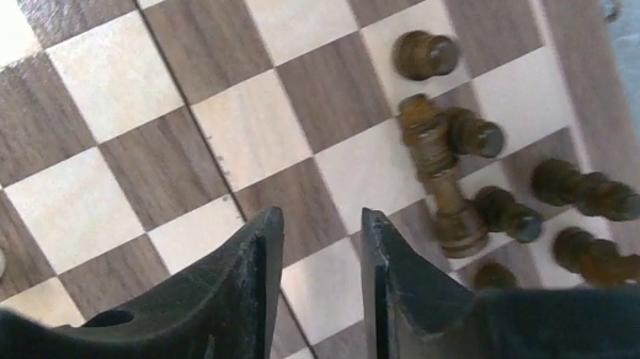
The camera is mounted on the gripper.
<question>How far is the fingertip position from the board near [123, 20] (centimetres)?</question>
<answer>8.2 centimetres</answer>
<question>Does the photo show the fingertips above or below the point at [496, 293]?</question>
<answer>above</answer>
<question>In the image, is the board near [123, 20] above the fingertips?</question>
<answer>yes</answer>
